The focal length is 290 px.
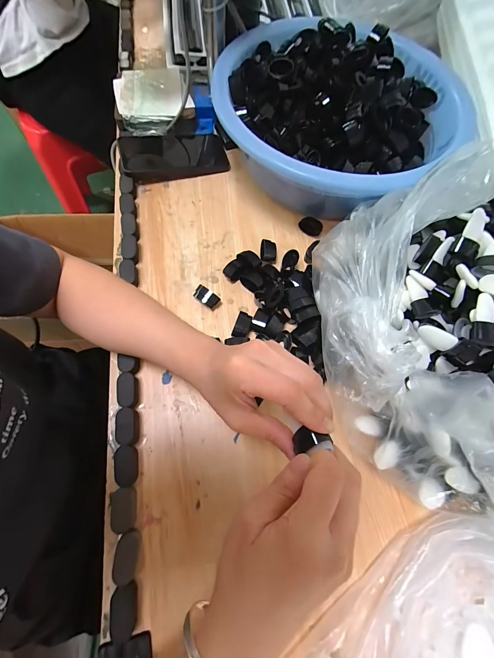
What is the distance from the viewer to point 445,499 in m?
0.26

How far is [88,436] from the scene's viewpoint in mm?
383

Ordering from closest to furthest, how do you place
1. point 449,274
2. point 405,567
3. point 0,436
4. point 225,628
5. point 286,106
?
1. point 225,628
2. point 0,436
3. point 405,567
4. point 449,274
5. point 286,106

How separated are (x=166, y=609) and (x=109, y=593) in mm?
53

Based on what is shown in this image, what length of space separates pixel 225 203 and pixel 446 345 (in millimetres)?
352

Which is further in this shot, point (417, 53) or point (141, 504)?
point (417, 53)

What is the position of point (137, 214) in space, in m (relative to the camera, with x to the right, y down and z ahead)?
(-0.162, -0.169, 0.421)

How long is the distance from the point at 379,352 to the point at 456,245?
209 mm

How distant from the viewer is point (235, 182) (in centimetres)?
46.2

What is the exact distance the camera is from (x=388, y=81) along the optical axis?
1.439 ft

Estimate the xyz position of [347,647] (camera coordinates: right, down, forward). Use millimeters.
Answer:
(87, 278, 250)

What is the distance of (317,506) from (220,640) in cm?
9.1

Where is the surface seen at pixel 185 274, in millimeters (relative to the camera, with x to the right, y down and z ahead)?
(-83, -73, 388)

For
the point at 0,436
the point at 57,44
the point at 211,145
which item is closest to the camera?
the point at 0,436

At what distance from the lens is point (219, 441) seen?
0.31 meters

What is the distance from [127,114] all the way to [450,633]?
0.72 m

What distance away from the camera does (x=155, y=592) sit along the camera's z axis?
0.26 meters

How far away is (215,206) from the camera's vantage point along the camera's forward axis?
44.1 centimetres

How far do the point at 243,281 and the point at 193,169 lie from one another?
218 mm

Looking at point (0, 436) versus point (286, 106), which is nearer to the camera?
point (0, 436)

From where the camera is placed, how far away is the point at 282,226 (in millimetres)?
431

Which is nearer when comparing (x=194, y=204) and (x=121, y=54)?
(x=194, y=204)

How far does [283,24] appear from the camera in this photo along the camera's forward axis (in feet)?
1.51
